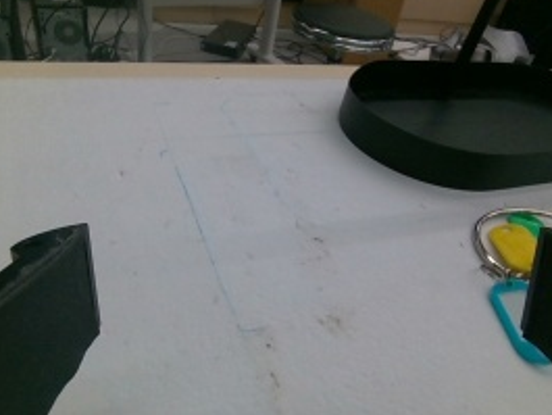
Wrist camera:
Range to the key tags at (x=515, y=247) (inches)?
10.3 inches

Range to pixel (x=121, y=7) (inches)?
97.8 inches

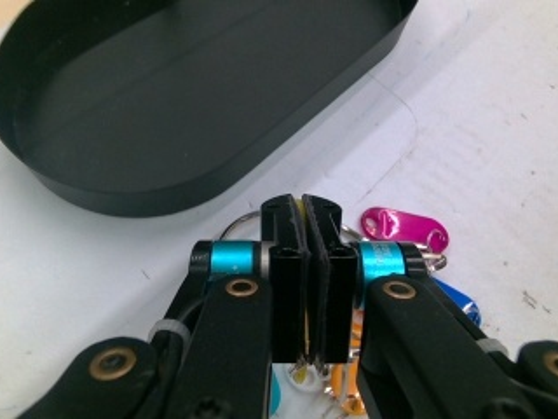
Range to the magenta tag at (x=405, y=229) (inches)?
8.3 inches

Range to pixel (x=414, y=332) (inches)?
2.4 inches

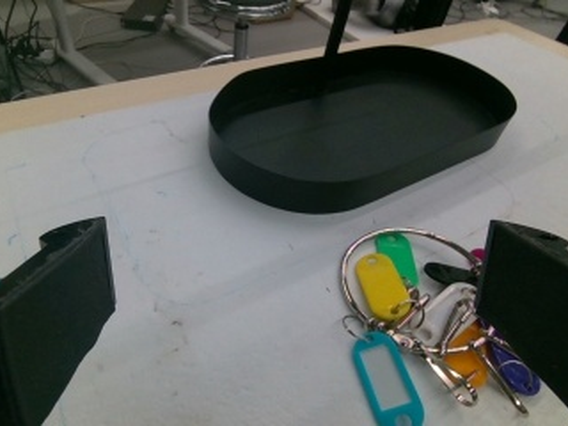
Range to the keys at (x=412, y=322) (inches)?
8.4 inches

Range to pixel (x=98, y=403) (inches)?
6.6 inches

